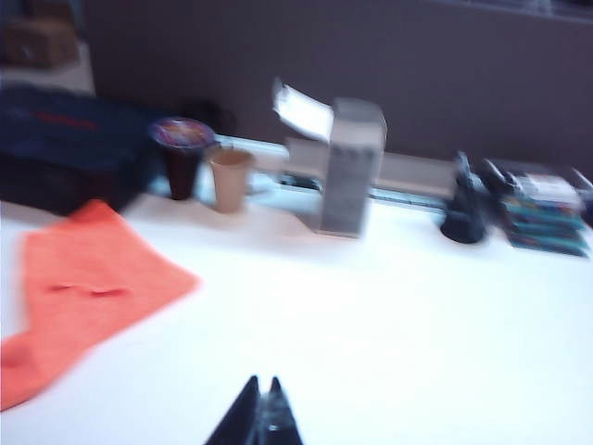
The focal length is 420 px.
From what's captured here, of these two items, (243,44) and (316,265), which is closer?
(316,265)

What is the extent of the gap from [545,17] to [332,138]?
1.412 feet

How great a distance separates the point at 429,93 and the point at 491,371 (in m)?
0.502

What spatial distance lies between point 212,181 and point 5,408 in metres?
0.381

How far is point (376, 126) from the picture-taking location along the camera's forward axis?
572 mm

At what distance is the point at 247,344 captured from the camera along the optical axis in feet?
1.562

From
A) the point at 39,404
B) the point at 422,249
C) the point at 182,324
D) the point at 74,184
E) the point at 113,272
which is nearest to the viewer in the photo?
the point at 39,404

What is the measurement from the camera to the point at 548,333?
543mm

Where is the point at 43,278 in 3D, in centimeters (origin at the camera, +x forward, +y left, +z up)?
(51.8, 32.0, -6.7)

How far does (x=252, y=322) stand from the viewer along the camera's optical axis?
504 mm

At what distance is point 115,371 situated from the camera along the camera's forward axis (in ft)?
1.411

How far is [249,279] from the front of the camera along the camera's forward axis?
567mm

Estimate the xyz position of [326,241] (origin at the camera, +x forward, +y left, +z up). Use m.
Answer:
(0.659, -0.035, -0.028)

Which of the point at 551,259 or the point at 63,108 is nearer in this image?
the point at 551,259

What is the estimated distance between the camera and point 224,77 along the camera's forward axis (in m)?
0.810

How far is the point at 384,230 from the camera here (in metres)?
0.702

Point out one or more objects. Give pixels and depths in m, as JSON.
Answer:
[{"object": "orange cloth", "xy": [84, 288], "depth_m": 0.512}]

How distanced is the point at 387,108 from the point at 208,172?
0.358m
